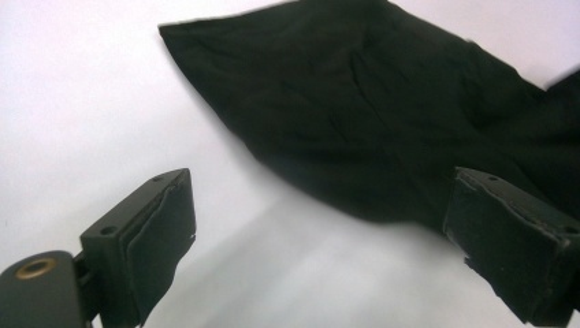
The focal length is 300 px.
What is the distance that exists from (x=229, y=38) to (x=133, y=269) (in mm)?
185

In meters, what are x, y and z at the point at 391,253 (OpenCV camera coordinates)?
(0.050, 0.044, 0.145)

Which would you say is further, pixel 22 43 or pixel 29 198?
pixel 22 43

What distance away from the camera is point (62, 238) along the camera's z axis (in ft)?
0.415

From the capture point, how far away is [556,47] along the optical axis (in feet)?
0.910

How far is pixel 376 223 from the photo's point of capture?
153mm

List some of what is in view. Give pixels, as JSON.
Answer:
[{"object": "cloth", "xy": [342, 103]}]

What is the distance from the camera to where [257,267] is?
133mm

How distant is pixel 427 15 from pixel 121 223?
30.4cm

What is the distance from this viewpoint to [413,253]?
0.483ft

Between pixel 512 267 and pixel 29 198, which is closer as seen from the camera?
pixel 512 267

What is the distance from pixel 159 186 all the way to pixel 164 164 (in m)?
0.077

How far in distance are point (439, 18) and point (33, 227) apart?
330mm

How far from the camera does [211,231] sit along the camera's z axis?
138 millimetres

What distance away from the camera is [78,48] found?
185 mm

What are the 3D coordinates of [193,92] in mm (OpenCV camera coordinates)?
(-59, -44, 181)

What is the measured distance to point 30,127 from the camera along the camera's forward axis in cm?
15.2

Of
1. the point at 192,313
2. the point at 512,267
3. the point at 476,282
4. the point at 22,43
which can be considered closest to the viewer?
the point at 512,267
